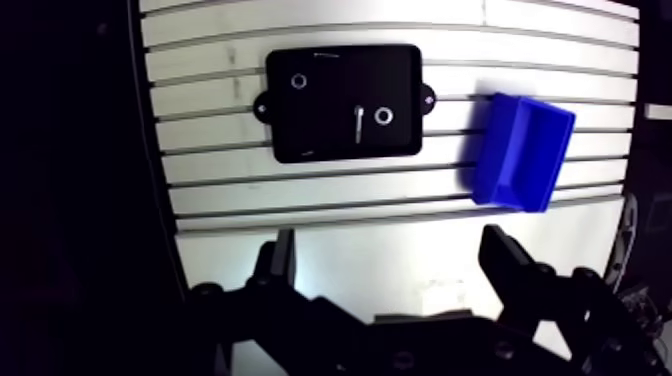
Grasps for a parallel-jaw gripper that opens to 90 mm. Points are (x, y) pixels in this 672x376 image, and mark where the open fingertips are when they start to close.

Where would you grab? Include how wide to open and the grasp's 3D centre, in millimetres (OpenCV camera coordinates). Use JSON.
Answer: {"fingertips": [[481, 142], [515, 136]], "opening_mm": 55, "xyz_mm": [240, -71, 477]}

